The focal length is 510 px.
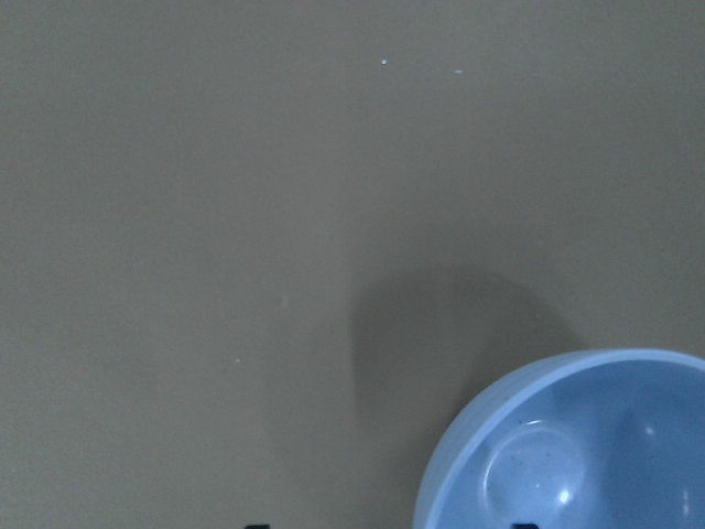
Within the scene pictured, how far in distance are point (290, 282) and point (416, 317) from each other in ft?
0.171

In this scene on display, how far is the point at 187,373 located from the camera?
0.192m

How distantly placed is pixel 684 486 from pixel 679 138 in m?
0.140

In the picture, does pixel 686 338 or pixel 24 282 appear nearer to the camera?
pixel 24 282

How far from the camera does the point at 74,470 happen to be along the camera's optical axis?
18.8 centimetres

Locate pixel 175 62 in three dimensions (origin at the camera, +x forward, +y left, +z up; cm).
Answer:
(18.6, 6.4, 7.5)

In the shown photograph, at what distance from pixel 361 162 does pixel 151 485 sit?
5.76 inches

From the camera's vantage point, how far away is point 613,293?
21.6 centimetres

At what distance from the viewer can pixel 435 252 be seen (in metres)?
0.204

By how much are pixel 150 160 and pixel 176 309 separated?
5.5 cm

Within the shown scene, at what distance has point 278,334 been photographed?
0.644ft

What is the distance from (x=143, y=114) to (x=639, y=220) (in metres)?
0.203

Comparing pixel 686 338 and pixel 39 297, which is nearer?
pixel 39 297

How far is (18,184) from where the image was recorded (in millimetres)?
180

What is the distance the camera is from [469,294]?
0.678 ft

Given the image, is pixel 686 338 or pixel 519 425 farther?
pixel 686 338

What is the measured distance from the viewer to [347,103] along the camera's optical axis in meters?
0.196

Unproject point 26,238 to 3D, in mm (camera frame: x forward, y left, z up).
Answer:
(182, 116, 10)

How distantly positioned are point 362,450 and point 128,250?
0.387ft

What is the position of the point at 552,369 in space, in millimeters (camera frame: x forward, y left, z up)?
(163, -64, -33)

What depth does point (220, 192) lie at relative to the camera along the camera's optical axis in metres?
0.191
